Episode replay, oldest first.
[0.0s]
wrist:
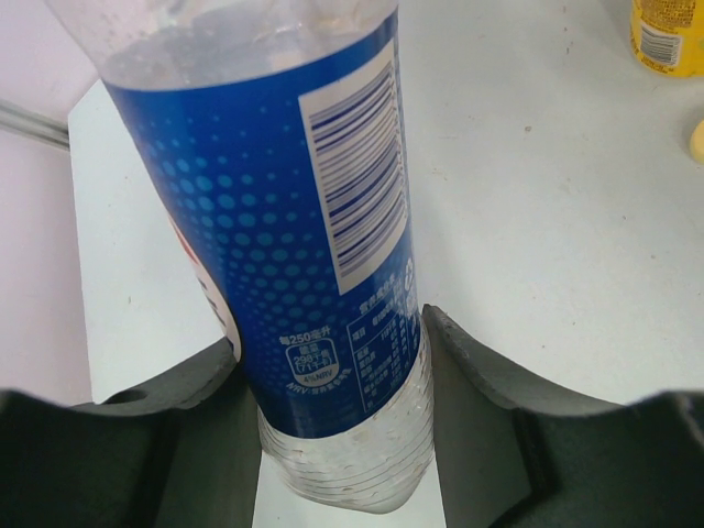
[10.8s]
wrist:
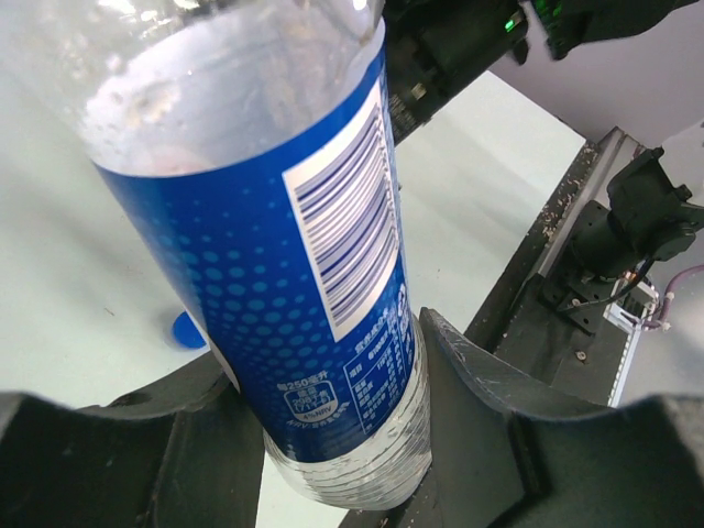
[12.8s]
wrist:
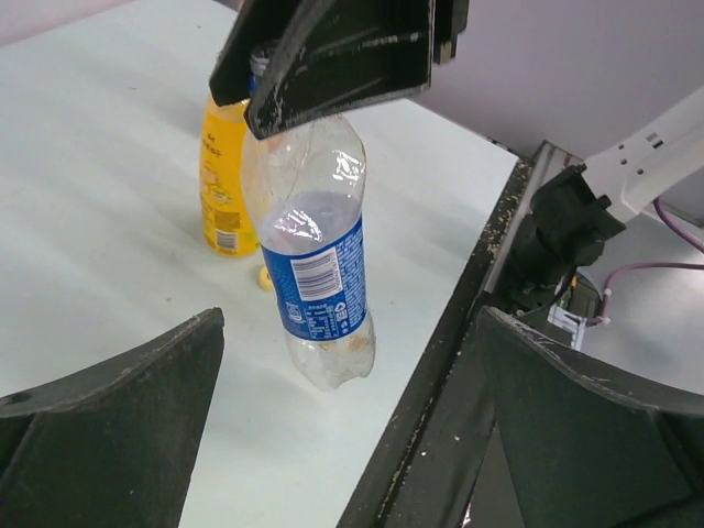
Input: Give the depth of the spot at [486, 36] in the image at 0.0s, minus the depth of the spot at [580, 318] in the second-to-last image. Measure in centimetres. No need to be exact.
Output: -12 centimeters
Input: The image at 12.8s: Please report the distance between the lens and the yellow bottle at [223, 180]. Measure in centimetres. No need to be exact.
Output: ~38 centimeters
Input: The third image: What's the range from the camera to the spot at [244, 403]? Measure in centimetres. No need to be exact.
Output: ~39 centimeters
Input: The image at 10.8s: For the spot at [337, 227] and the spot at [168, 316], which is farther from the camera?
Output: The spot at [168, 316]
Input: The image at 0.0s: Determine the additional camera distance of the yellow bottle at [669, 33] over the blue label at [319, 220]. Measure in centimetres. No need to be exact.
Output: ~15 centimeters
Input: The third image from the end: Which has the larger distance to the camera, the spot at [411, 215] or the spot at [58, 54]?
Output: The spot at [58, 54]
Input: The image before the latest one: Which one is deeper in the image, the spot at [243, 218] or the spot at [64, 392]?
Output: The spot at [64, 392]
